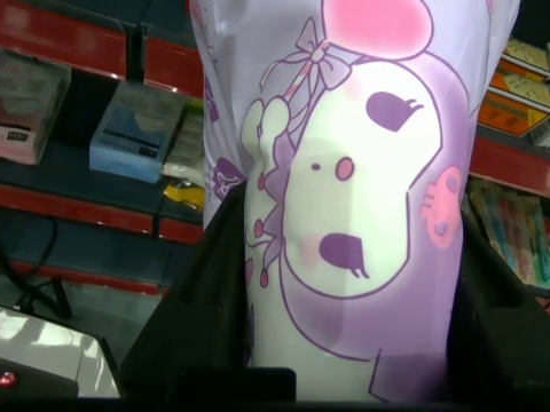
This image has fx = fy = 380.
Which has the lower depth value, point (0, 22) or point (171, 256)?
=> point (0, 22)
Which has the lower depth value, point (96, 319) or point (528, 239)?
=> point (528, 239)
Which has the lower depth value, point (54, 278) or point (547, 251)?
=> point (547, 251)
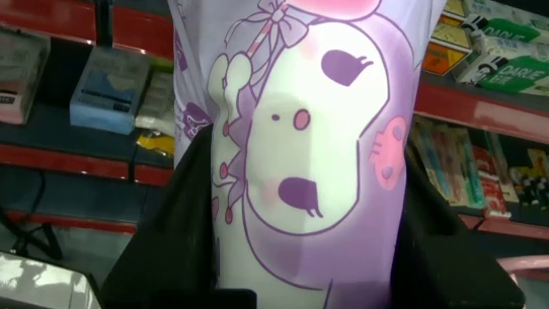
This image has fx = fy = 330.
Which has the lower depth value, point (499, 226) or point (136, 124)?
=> point (136, 124)
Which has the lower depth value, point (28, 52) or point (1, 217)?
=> point (28, 52)
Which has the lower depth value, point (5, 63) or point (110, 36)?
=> point (110, 36)
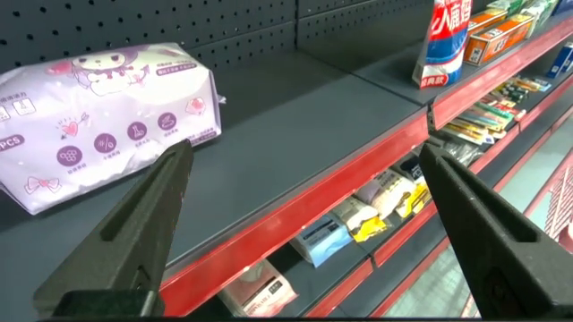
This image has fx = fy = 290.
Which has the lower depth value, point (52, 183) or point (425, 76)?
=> point (52, 183)
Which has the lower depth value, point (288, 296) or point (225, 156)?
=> point (225, 156)
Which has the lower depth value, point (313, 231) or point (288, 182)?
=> point (288, 182)
